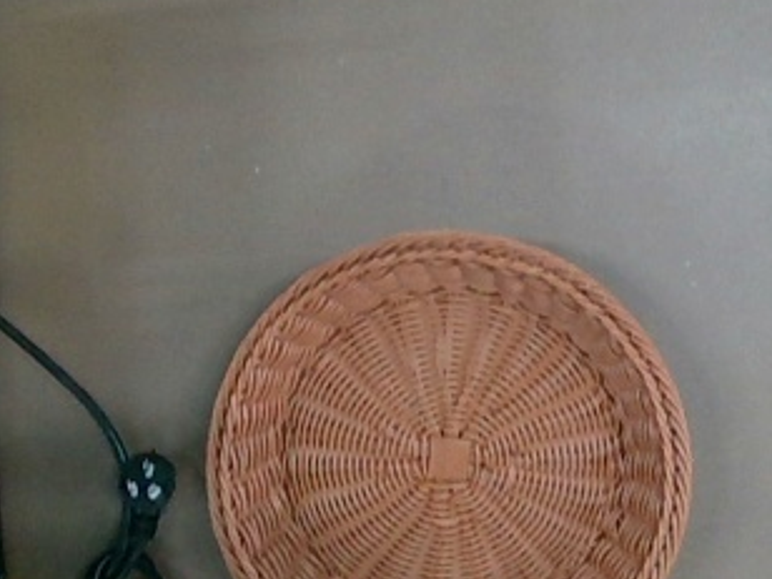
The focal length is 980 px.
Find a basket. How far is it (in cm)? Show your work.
Position in the image: (447, 452)
Opposite edges: (211, 469), (690, 469)
Span in the image = 690 - 211 = 479 px
True span ~ 28.9 cm
Depth = focal length * true span / span in the image = 980 * 28.9 / 479 = 59.1 cm
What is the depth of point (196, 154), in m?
0.631
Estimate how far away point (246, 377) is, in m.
0.588
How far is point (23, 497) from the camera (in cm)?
64.9
